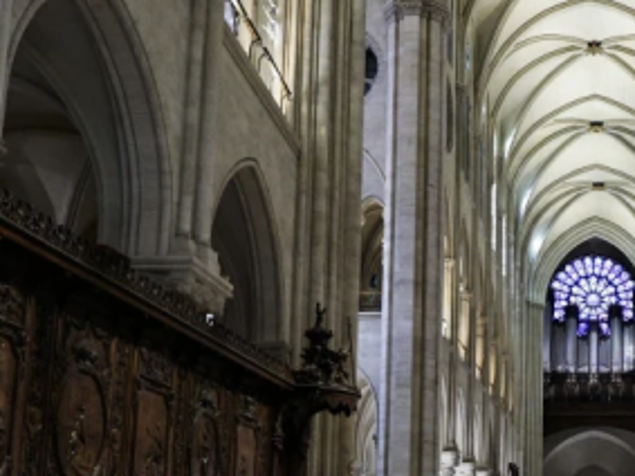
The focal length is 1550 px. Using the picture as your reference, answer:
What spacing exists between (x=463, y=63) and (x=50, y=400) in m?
25.2

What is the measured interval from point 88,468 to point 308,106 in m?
9.45

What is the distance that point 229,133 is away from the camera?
568 inches

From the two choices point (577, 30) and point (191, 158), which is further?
point (577, 30)

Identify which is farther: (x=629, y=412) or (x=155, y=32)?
(x=629, y=412)

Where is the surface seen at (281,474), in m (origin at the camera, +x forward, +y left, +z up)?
(14.24, 0.30, -2.12)

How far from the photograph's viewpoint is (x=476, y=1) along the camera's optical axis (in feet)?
110

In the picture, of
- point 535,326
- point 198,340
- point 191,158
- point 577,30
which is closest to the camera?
point 198,340

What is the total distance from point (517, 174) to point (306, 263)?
28216 millimetres

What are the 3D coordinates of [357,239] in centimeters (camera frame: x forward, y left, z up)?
(1977, -52, -1)

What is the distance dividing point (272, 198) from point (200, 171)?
3.35 meters

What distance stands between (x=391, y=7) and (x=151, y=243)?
1579 centimetres

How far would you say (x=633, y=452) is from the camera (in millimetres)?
55819

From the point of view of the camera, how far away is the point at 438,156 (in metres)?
28.1

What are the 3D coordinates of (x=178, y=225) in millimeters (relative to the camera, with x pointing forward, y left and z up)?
(12815, 1096, 107)

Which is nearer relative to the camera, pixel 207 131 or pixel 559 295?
pixel 207 131

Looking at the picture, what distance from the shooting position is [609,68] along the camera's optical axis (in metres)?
40.3

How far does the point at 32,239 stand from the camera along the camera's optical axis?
8041mm

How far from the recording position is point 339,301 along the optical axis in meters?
18.8

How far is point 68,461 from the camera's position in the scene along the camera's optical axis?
913 cm

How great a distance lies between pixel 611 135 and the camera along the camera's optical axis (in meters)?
45.8

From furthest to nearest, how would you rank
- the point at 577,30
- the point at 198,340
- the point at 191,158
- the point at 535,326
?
the point at 535,326 → the point at 577,30 → the point at 191,158 → the point at 198,340

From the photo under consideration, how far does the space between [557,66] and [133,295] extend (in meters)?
31.6
